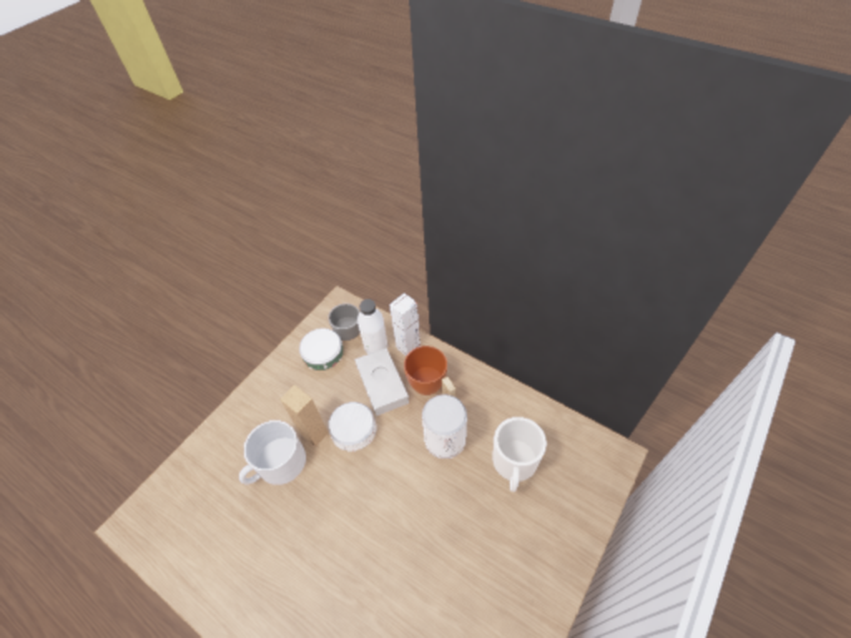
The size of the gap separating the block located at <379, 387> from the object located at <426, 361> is 0.012 meters.
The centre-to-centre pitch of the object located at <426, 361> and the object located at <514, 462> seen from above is 0.224 meters.
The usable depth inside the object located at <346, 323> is 0.040 meters.
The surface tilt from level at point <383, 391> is 0°.
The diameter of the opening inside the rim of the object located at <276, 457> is 0.084 meters.
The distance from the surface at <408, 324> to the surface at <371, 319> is 0.069 meters.
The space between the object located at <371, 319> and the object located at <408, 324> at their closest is 0.020 meters.
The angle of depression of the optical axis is 53°.
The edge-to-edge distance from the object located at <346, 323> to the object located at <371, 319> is 0.021 meters.
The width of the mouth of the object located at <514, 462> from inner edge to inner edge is 0.075 meters.
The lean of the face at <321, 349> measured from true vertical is 89°.
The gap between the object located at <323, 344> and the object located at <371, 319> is 0.043 meters.
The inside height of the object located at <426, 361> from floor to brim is 0.062 meters.
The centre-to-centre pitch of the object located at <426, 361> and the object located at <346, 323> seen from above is 0.215 meters.
